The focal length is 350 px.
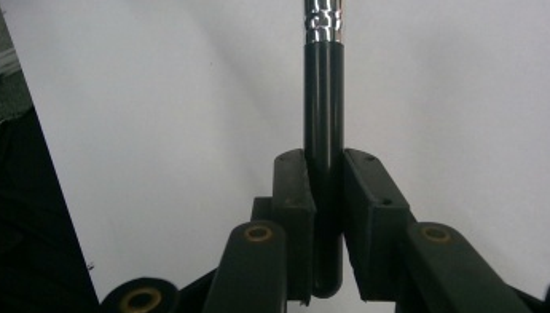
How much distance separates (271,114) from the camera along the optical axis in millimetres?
200

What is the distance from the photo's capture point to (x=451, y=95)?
193mm

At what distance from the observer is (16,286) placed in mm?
239

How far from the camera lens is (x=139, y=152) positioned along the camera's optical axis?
0.651 ft

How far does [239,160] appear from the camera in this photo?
190 mm

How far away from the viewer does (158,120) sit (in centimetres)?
20.6

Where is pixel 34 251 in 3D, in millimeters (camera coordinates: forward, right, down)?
(253, -172, 68)

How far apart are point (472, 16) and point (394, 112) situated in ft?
0.290

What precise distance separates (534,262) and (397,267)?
0.127m

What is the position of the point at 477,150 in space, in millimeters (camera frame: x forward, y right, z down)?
(178, 107, -3)

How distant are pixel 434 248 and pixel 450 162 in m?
0.129

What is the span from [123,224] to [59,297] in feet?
0.347

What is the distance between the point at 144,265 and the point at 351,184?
12.9cm

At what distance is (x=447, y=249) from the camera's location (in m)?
0.064

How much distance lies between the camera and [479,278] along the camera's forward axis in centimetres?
5.6

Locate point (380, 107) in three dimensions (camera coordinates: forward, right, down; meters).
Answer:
(0.194, 0.060, -0.028)

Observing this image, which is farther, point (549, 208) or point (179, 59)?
point (179, 59)

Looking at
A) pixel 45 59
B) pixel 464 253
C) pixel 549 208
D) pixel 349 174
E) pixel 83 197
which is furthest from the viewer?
pixel 45 59

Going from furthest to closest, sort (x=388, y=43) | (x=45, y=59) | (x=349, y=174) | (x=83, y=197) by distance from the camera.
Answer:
(x=45, y=59) → (x=388, y=43) → (x=83, y=197) → (x=349, y=174)

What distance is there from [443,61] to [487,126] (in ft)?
0.155

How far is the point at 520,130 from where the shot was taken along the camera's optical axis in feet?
0.592

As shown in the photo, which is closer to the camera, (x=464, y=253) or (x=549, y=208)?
(x=464, y=253)
